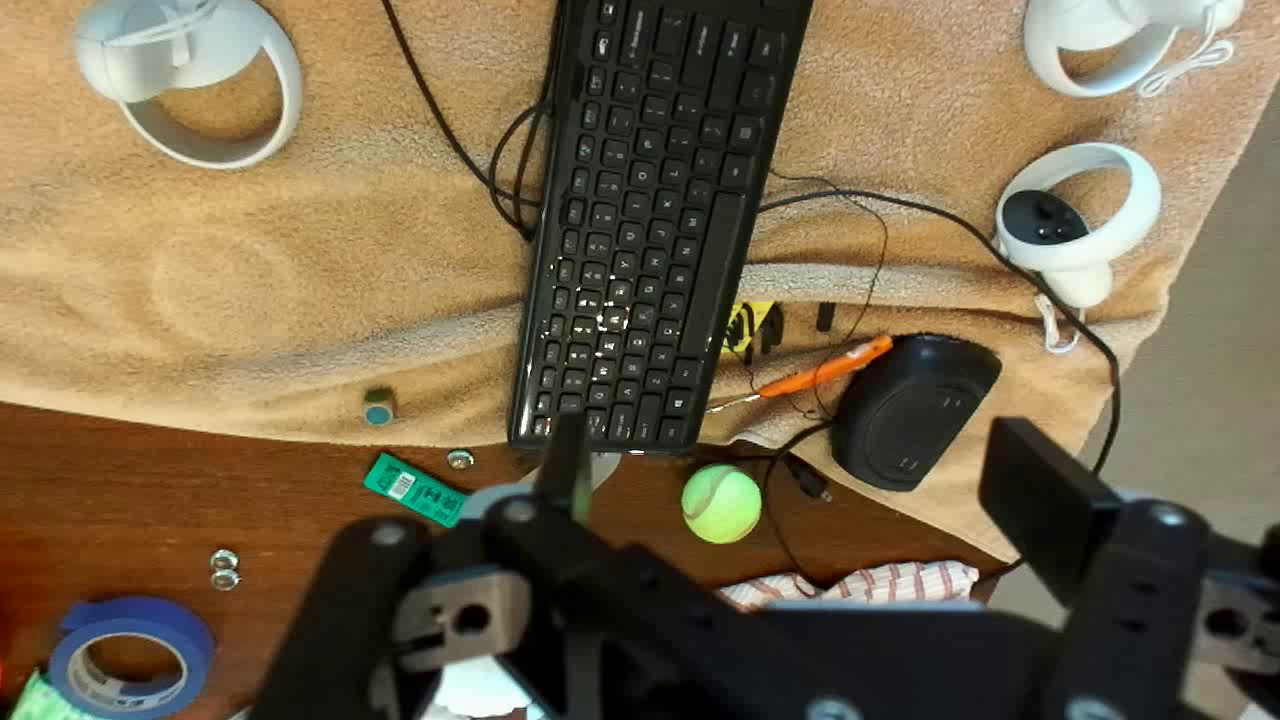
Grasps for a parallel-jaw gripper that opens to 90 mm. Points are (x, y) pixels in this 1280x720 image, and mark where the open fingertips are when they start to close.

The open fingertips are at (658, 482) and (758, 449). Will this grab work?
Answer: No

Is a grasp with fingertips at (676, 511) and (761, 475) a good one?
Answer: Yes

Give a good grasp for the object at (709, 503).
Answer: [[670, 510], [766, 475]]

